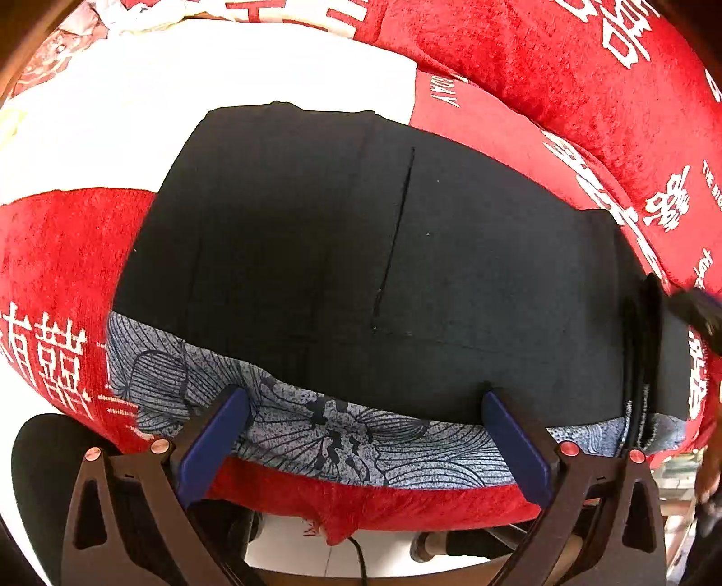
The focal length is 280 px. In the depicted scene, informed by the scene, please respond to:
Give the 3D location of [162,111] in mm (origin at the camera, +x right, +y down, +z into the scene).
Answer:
(-158, -153, 136)

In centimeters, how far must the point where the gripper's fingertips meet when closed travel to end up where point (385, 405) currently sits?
2.9

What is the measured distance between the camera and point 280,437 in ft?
0.334

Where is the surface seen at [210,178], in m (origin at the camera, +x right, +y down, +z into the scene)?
(-0.076, -0.064, 0.115)

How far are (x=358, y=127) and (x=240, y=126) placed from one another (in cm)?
6.9

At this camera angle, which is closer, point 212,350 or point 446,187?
point 212,350

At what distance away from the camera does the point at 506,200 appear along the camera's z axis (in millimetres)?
138

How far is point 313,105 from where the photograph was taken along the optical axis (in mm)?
178

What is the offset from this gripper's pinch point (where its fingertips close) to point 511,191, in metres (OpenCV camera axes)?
(0.091, -0.104, 0.012)

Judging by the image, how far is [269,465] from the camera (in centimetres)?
10.1

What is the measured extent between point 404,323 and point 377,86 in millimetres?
248

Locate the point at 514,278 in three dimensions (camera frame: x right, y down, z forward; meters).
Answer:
(0.074, -0.013, 0.121)

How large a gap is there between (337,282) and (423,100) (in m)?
0.247

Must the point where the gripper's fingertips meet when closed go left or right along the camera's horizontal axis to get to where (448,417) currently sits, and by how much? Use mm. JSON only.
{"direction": "right", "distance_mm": 36}

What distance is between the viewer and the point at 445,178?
13.4 centimetres

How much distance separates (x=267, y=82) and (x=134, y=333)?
0.742 feet

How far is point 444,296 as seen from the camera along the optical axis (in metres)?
0.114

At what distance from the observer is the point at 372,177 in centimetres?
12.5

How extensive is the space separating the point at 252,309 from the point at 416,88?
1.004 ft

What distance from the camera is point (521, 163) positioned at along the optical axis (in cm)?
21.2

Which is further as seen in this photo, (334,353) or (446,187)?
(446,187)

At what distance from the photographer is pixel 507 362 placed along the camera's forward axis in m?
0.110

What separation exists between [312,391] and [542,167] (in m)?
0.305

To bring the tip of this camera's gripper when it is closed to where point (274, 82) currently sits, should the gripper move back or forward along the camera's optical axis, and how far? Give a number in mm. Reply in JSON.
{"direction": "forward", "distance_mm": 48}
